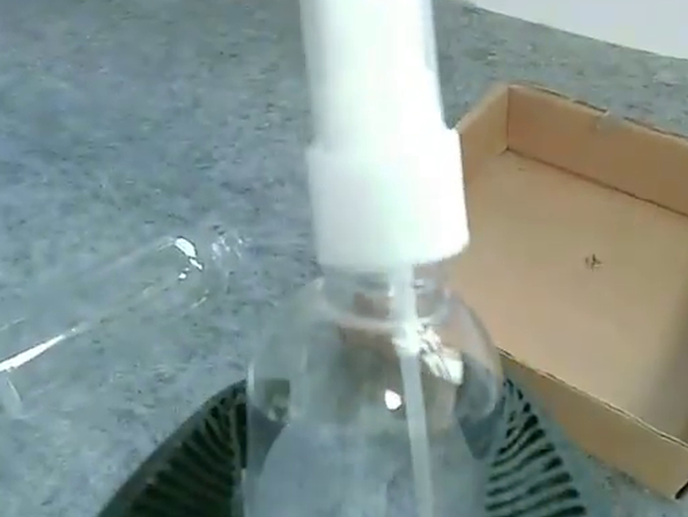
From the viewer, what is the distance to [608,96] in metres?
0.37

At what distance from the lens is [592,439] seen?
0.21 metres

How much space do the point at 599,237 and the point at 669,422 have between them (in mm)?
97

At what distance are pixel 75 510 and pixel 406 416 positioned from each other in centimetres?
16.9

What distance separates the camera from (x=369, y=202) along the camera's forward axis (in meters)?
0.09

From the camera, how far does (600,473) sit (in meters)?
0.21

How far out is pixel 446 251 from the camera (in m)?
0.10

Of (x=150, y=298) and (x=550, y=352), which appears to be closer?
(x=550, y=352)

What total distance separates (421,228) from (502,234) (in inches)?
8.22

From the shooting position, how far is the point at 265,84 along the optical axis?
1.295 feet

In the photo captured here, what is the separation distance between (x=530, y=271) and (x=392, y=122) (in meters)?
0.20

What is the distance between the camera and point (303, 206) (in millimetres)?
316

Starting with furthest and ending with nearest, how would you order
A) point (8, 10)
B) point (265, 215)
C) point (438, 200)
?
point (8, 10) → point (265, 215) → point (438, 200)

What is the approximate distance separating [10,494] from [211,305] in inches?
3.94

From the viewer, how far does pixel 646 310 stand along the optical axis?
25.7cm

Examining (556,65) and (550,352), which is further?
(556,65)

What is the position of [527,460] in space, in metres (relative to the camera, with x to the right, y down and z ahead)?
(0.029, 0.032, 0.094)

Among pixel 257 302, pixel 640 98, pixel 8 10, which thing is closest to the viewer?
pixel 257 302

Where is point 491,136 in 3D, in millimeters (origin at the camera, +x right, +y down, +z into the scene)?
(77, -64, 315)

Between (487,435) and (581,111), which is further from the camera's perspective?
(581,111)

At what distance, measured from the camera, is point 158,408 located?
0.24m

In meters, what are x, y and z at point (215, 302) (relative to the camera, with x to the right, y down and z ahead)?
(-0.057, 0.020, 0.276)

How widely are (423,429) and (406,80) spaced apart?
55mm
